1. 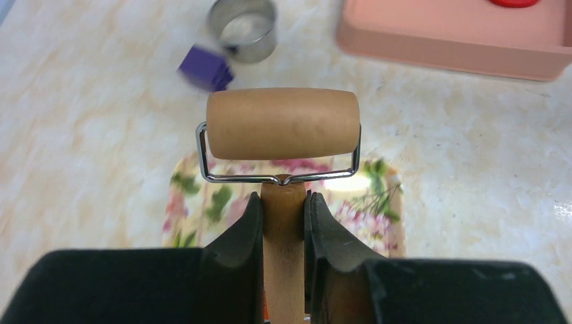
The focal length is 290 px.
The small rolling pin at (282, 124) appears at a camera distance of 10.6 cm.
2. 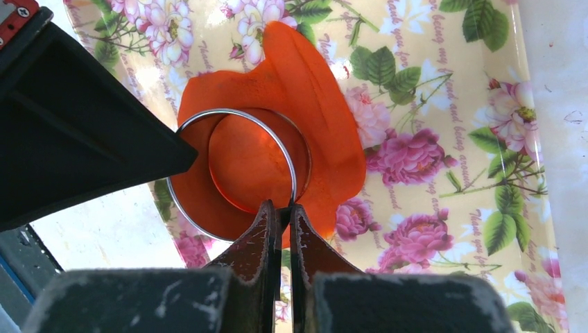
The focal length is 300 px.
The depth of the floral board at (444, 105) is 14.3 cm.
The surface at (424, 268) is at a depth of 17.3 cm.
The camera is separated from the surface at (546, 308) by 16.0 cm.
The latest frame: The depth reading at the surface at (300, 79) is 15.6 cm.
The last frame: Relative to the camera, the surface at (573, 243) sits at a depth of 15.0 cm.
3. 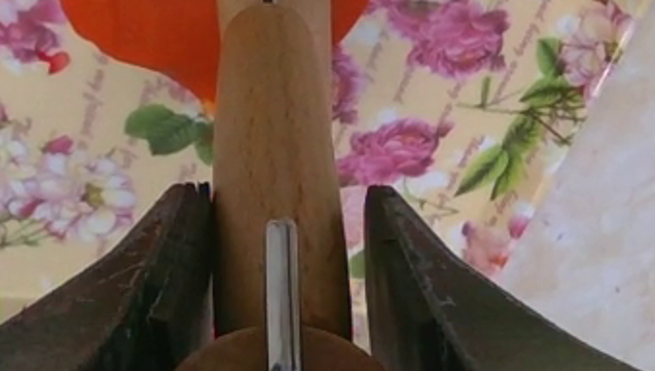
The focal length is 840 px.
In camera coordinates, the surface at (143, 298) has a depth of 9.1 cm.
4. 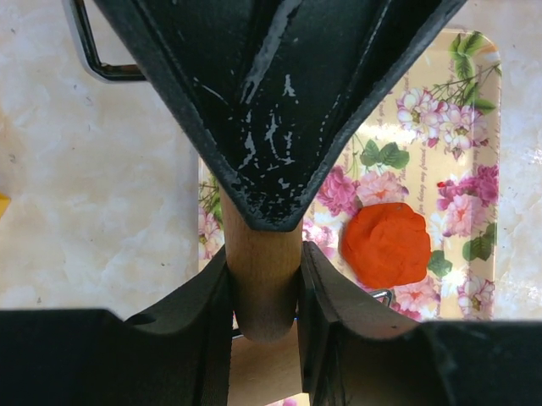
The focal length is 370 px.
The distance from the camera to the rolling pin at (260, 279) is 10.9 cm.
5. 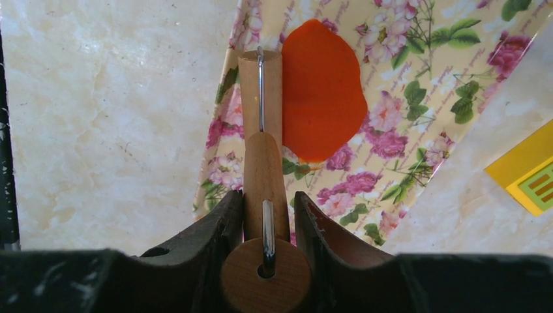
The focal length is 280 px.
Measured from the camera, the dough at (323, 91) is 22.7 cm away.
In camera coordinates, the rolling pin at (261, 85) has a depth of 18.3 cm.
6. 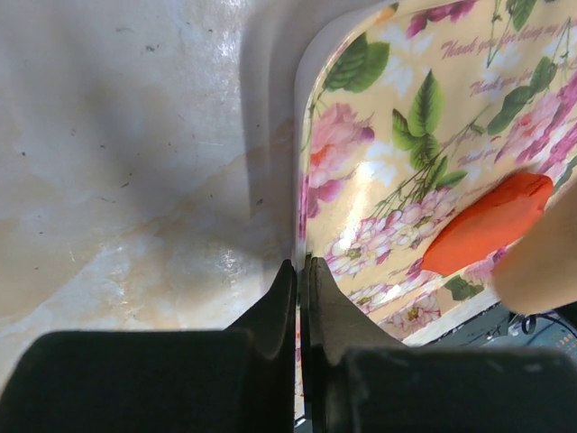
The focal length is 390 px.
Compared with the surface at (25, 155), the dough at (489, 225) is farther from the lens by 12.1 cm.
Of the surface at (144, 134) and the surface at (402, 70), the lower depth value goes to the surface at (144, 134).
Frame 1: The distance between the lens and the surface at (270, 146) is 10.8 cm.
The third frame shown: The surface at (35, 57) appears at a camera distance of 23.8 cm.
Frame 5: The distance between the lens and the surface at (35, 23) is 19.6 cm.
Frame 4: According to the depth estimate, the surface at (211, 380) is 7.6 cm from the camera.
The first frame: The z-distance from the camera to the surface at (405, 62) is 30.7 cm.
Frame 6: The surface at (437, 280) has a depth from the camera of 24.5 cm.
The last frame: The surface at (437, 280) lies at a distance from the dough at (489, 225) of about 5.7 cm.
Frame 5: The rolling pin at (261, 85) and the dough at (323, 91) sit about 6.5 cm from each other.
